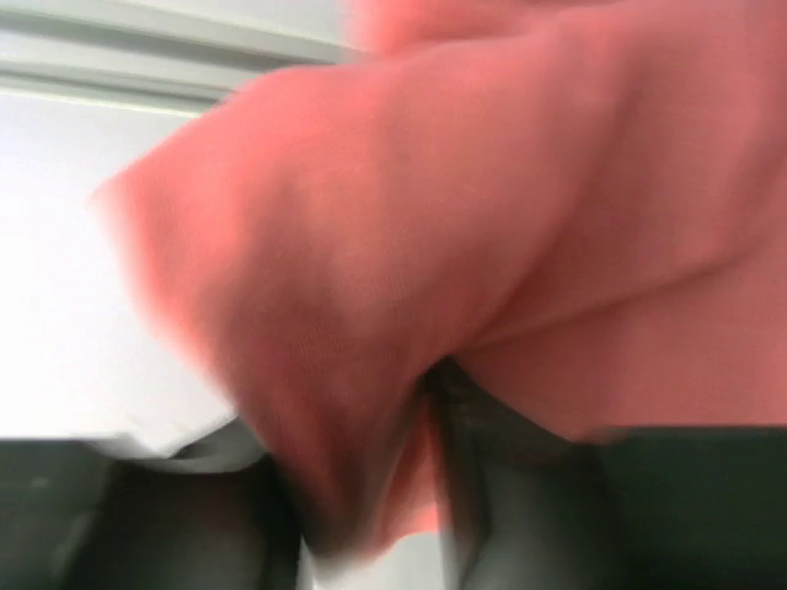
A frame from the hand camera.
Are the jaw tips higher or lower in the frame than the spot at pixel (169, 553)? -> The jaw tips are higher in the frame.
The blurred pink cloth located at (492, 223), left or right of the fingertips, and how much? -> Estimate: 1.0in to the right.
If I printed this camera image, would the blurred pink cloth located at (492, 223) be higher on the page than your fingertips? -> Yes.
